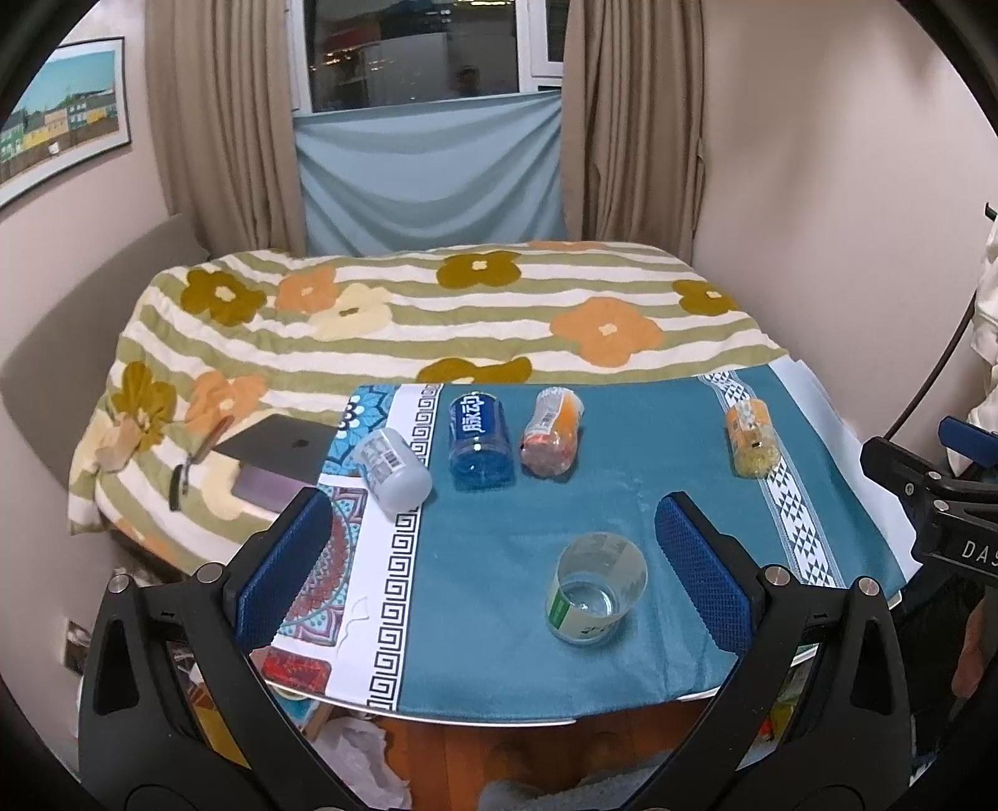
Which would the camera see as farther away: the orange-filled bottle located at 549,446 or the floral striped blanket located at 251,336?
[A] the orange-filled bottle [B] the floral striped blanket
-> [B]
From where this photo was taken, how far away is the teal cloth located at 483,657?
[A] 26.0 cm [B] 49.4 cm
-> [A]
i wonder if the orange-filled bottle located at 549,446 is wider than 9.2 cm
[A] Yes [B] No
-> [B]
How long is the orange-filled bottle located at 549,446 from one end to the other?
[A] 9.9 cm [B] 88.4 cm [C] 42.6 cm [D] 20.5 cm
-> [A]
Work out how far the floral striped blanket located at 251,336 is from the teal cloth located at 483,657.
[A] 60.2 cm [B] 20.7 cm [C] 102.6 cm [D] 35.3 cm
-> [C]
